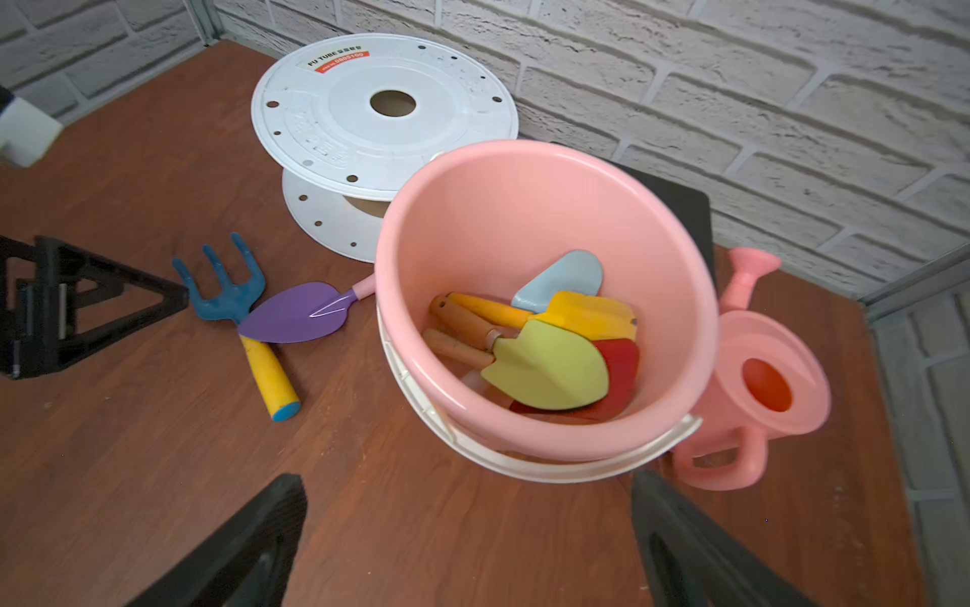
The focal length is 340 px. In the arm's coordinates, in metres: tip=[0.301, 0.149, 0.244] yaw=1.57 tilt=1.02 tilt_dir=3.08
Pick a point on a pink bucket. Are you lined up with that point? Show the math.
Pink bucket: pixel (503, 205)
Where the gripper would land if lowered vertically: (444, 514)
Offset right in the picture ≈ 0.039 m
Offset up in the picture ≈ 0.216 m
Picture right, in the arm's axes = (cos(yaw), sin(yaw)) = (cos(1.57), sin(1.57)) = (0.001, 1.000)
Picture up, in the arm's axes = (-sin(yaw), cos(yaw)) = (-1.000, 0.001)
Move = offset right × picture right + offset up × picture up = 0.039 × (0.001, 1.000) + 0.216 × (-1.000, 0.001) = (-0.216, 0.039) m
Target = tip + move = (0.301, 0.149) + (-0.216, 0.039) = (0.085, 0.188) m
Length of the move = √((-0.216)² + 0.039²) = 0.219 m
Lined up (within 0.02 m)? 0.219 ≥ 0.02, so no
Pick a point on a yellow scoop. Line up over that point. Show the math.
Yellow scoop: pixel (594, 317)
Where the gripper would land if lowered vertically: (444, 514)
Offset right in the picture ≈ 0.110 m
Offset up in the picture ≈ 0.124 m
Picture right, in the arm's axes = (cos(yaw), sin(yaw)) = (cos(1.57), sin(1.57)) = (0.001, 1.000)
Picture up, in the arm's axes = (-sin(yaw), cos(yaw)) = (-1.000, 0.001)
Move = offset right × picture right + offset up × picture up = 0.110 × (0.001, 1.000) + 0.124 × (-1.000, 0.001) = (-0.124, 0.110) m
Target = tip + move = (0.301, 0.149) + (-0.124, 0.110) = (0.177, 0.259) m
Length of the move = √((-0.124)² + 0.110²) = 0.166 m
Already lined up (within 0.02 m)? 0.166 ≥ 0.02, so no
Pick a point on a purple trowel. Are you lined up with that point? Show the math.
Purple trowel: pixel (304, 312)
Where the gripper would land if lowered vertically: (444, 514)
Offset right in the picture ≈ -0.158 m
Offset up in the picture ≈ 0.174 m
Picture right, in the arm's axes = (cos(yaw), sin(yaw)) = (cos(1.57), sin(1.57)) = (0.001, 1.000)
Picture up, in the arm's axes = (-sin(yaw), cos(yaw)) = (-1.000, 0.001)
Move = offset right × picture right + offset up × picture up = -0.158 × (0.001, 1.000) + 0.174 × (-1.000, 0.001) = (-0.174, -0.158) m
Target = tip + move = (0.301, 0.149) + (-0.174, -0.158) = (0.127, -0.009) m
Length of the move = √((-0.174)² + (-0.158)²) = 0.235 m
Lined up (within 0.02 m)? 0.235 ≥ 0.02, so no
